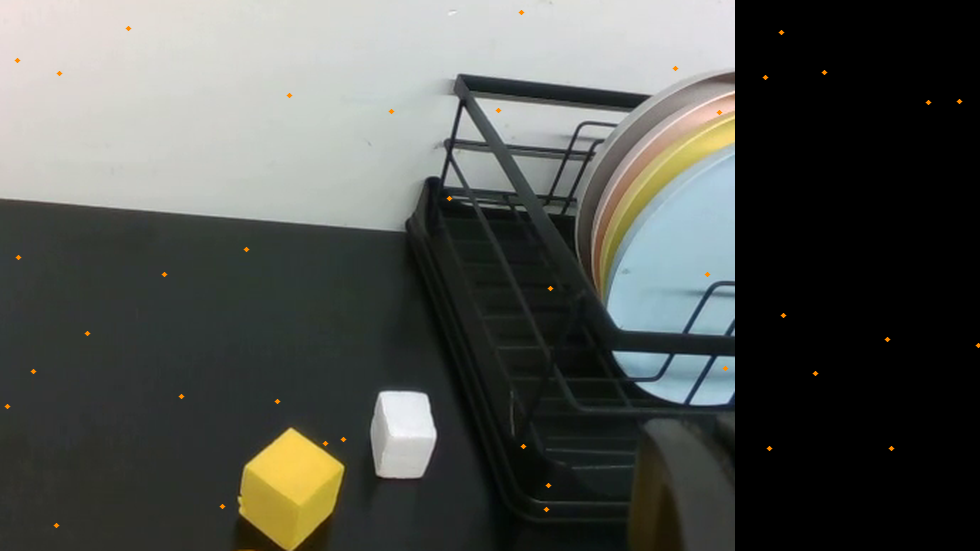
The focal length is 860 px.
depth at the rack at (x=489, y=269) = 69.1 centimeters
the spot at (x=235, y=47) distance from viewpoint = 63.0 centimeters
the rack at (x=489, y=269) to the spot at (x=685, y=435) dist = 59.0 centimeters
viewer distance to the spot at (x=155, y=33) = 61.4 centimeters
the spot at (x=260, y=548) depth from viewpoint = 43.7 centimeters
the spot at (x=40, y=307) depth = 56.1 centimeters
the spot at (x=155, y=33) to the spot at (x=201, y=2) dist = 4.0 centimeters
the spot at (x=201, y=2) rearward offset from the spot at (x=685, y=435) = 50.3 centimeters
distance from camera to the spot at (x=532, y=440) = 48.9 centimeters
